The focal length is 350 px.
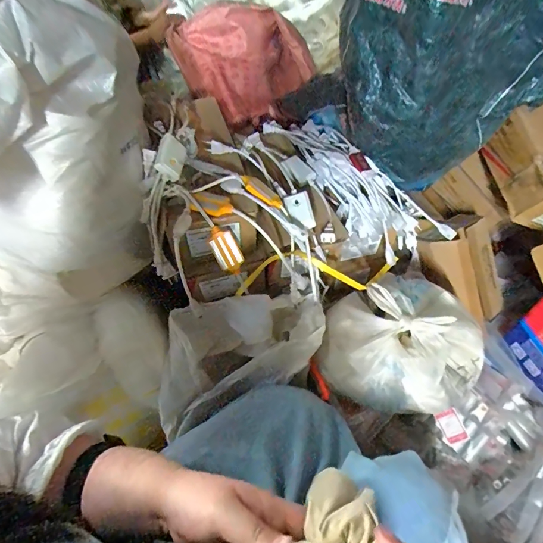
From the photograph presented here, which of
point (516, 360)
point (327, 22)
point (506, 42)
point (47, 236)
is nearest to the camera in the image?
point (47, 236)

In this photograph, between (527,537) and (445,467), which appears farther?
(445,467)

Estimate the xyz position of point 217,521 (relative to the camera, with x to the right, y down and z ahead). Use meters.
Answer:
(-0.040, 0.186, 0.261)

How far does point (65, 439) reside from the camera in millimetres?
361

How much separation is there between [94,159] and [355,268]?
61.2cm

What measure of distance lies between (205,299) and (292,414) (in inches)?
10.14

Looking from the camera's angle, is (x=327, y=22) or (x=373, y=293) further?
(x=327, y=22)

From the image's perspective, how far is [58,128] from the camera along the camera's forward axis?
0.460 m

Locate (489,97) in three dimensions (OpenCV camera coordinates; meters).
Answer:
(0.467, -0.373, 0.753)

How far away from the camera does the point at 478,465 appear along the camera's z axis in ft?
2.774

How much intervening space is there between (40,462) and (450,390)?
579 mm

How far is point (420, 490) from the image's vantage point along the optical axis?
0.423 metres

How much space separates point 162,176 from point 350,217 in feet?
1.242

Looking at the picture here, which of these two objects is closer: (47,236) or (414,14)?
(47,236)

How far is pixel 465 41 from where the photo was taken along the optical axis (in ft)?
2.134

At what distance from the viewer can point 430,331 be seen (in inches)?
23.02

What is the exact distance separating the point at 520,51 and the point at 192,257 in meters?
0.750

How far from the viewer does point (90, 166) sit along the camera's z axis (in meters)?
0.481

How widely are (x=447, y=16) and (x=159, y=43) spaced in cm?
129.0

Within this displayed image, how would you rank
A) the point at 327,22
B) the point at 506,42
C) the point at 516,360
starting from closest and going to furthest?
1. the point at 506,42
2. the point at 516,360
3. the point at 327,22

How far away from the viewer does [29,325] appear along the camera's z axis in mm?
573

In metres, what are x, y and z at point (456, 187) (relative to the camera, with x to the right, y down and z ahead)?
(0.533, -0.242, 1.011)

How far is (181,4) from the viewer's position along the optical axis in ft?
4.637
